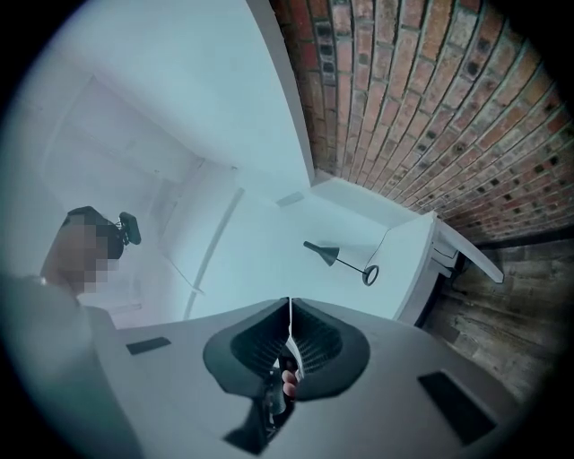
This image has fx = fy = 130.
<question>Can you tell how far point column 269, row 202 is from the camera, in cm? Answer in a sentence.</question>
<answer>Seen from the camera, point column 269, row 202 lies at a depth of 118.8 cm.</answer>
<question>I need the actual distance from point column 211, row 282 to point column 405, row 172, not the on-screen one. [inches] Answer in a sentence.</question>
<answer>The distance of point column 211, row 282 from point column 405, row 172 is about 67.5 in.</answer>
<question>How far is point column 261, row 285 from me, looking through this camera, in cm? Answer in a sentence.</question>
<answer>From where the picture was taken, point column 261, row 285 is about 107.0 cm away.</answer>
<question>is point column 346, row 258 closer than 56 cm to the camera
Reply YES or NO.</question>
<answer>NO.</answer>
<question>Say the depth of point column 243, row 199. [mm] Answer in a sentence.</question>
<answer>Point column 243, row 199 lies at roughly 1265 mm from the camera.</answer>
